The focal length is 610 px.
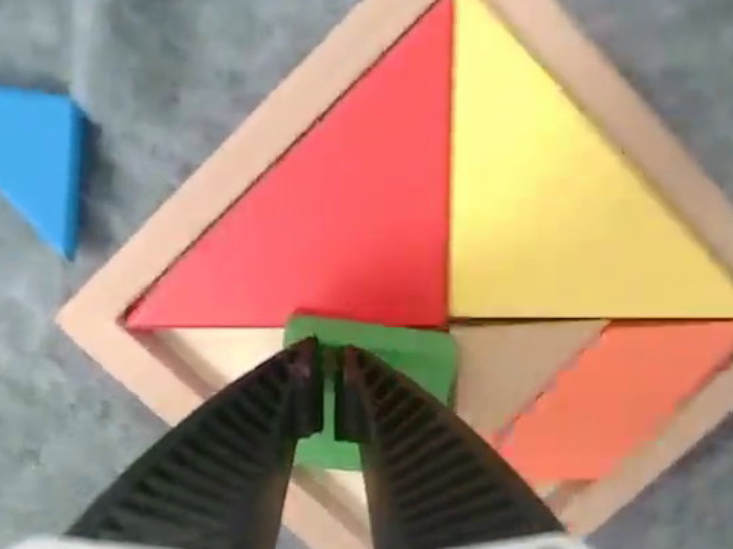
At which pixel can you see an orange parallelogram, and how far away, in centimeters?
(620, 391), 13.6 centimeters

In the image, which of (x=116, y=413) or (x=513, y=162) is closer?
(x=513, y=162)

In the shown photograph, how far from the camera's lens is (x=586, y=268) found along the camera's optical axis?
12.9 centimetres

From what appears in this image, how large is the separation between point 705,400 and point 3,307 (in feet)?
0.524

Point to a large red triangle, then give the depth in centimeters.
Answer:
(337, 222), 12.6 centimeters

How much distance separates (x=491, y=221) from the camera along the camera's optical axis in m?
0.126

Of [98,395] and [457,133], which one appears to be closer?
[457,133]

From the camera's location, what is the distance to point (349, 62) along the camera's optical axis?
12.0cm

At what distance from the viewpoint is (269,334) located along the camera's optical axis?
0.457 ft

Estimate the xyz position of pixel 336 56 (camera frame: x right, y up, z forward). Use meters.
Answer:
(-0.006, 0.043, 0.120)

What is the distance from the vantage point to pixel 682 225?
0.127 m

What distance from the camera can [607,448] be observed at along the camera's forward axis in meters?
0.139

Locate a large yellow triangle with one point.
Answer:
[552, 208]

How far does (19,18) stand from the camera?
5.00 inches

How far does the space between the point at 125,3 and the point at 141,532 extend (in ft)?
0.338

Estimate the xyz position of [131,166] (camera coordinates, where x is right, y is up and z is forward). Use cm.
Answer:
(-5.1, 2.3, 13.3)

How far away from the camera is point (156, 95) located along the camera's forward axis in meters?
0.130

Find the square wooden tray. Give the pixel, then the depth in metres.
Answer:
(248, 156), 0.125 metres

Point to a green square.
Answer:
(396,359)

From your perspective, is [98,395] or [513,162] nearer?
[513,162]

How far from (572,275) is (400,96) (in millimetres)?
52

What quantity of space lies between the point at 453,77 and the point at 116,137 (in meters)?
0.073
